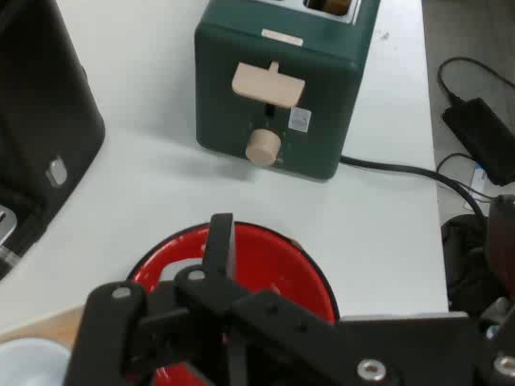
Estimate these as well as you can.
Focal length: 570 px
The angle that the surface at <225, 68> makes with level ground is 89°.
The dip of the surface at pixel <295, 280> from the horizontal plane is 51°.
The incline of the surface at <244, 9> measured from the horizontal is 1°.
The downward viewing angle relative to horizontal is 59°.
